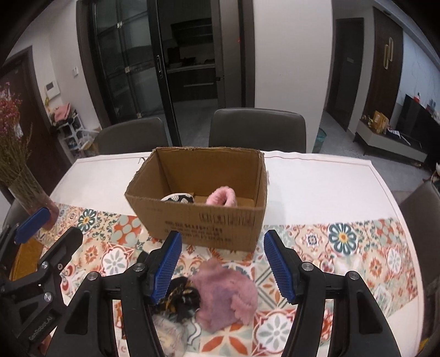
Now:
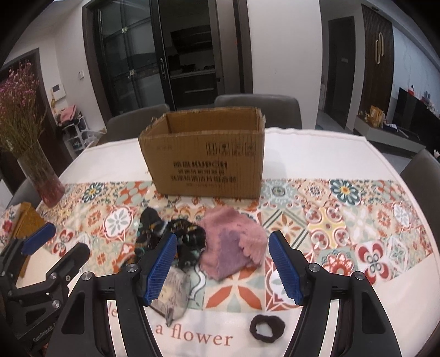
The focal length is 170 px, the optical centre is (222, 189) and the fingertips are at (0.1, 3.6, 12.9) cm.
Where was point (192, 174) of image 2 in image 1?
[185, 232]
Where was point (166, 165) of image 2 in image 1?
[157, 221]
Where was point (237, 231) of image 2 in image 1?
[230, 290]
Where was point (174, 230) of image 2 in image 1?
[171, 296]
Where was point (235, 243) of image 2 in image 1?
[228, 303]
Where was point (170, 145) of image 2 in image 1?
[159, 209]
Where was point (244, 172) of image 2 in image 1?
[240, 236]
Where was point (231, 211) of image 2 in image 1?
[225, 271]
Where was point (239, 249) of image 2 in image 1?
[231, 309]
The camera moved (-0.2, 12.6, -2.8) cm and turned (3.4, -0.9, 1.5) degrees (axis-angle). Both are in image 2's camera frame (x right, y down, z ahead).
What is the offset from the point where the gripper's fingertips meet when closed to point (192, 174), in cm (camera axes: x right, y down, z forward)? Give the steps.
Match in image 1: (185, 232)
Lens distortion: small
Corrected for the turn = (185, 232) rotated by (-3.4, 0.9, -1.5) degrees = (188, 244)
Parallax in y = 244 - 174 = 70 px
Pixels from centre = 244 - 189 = 55 px
Depth = (focal length · move down - pixels from centre · move ahead) / parallax = (170 · 12.6 - 55 · (-2.8)) / 70 = (2142 - (-154)) / 70 = 2296 / 70 = 32.8 cm
Right of the camera = (x - centre x) · depth / focal length = (192 - 222) · 32.8 / 170 = -5.8 cm
Down from the camera = (y - centre y) · depth / focal length = (174 - 189) · 32.8 / 170 = -2.9 cm
From the fingertips = (right, down, depth) - fingertips = (-5.8, -2.9, 32.8) - (0.1, 3.6, 12.9) = (-5.9, -6.5, 19.9) cm
Between the fingers? no
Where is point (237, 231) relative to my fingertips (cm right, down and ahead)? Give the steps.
Match in image 1: (230, 290)
Lens distortion: too large to triangulate
Depth ≈ 28.7 cm
Right of the camera ≈ 2.6 cm
Down from the camera ≈ 7.4 cm
From the fingertips = (right, down, depth) - fingertips = (2.6, 7.4, 28.7) - (0.1, 3.6, 12.9) = (2.5, 3.8, 15.8) cm
Between the fingers? no
